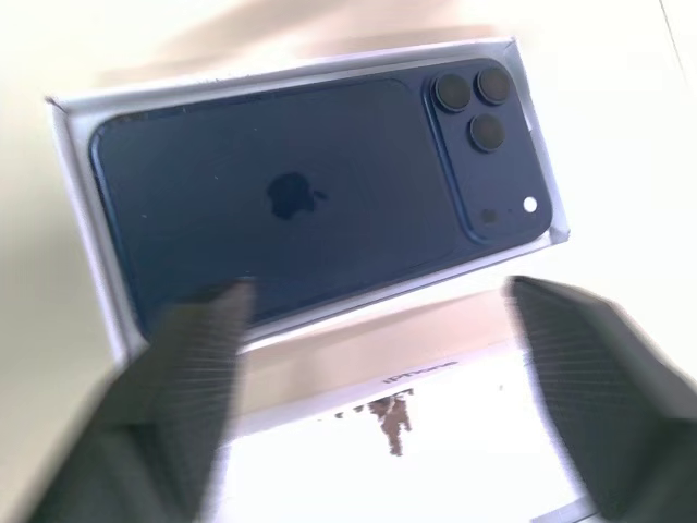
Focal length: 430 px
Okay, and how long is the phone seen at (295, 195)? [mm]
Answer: About 164mm.
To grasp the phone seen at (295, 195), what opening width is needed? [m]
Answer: About 0.078m.
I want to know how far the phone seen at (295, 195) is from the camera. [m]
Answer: About 0.150m.
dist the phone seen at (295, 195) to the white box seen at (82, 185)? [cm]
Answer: About 6.8cm.
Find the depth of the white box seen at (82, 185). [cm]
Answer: About 13.6cm.
